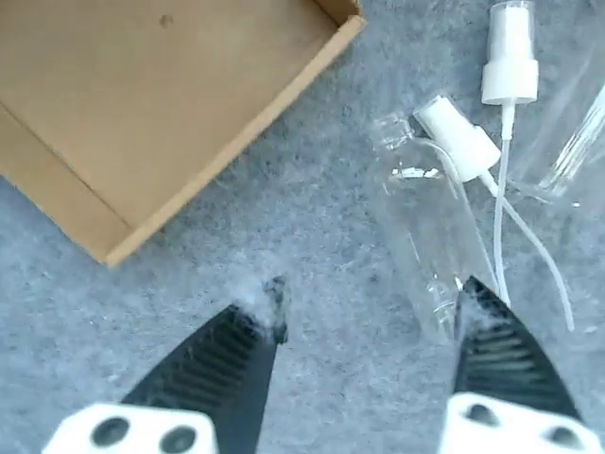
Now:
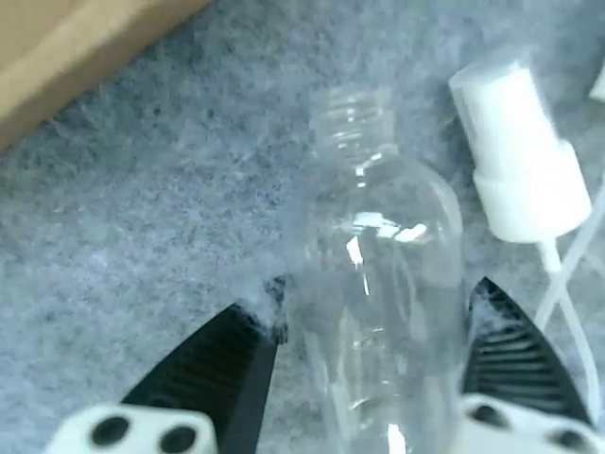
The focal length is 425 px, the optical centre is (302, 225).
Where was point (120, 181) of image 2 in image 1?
[251, 204]
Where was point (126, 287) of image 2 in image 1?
[258, 270]
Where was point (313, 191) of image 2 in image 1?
[357, 185]
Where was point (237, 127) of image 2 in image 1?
[310, 160]
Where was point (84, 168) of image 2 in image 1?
[230, 202]
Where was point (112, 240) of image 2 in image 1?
[249, 241]
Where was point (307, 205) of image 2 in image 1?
[355, 193]
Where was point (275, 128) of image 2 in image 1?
[331, 157]
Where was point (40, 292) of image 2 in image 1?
[208, 285]
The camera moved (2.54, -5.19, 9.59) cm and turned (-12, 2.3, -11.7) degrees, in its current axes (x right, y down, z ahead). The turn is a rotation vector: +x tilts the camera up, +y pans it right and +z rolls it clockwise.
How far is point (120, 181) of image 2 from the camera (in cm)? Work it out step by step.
Same point in image 1: (251, 204)
Lens distortion: small
Without the rotation = (251, 204) rotated by (12, -2.3, 11.7) degrees = (246, 100)
Disparity in x = 246 - 120 = 126 px
Pixels from centre = 246 - 302 = -56 px
Depth = (focal length × move right - pixels from centre × move ahead) / disparity = (425 × 2.54 - (-56) × 9.59) / 126 = (1079.5 - (-537.04)) / 126 = 1616.54 / 126 = 12.8 cm
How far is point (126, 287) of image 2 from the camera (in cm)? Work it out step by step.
Same point in image 1: (258, 270)
Lens distortion: small
Without the rotation = (258, 270) rotated by (12, -2.3, 11.7) degrees = (241, 170)
Disparity in y = 170 - 287 = -117 px
Pixels from centre = 170 - 225 = -55 px
Depth = (focal length × move down - pixels from centre × move ahead) / disparity = (425 × (-5.19) - (-55) × 9.59) / (-117) = (-2205.75 - (-527.45)) / (-117) = -1678.3 / (-117) = 14.3 cm
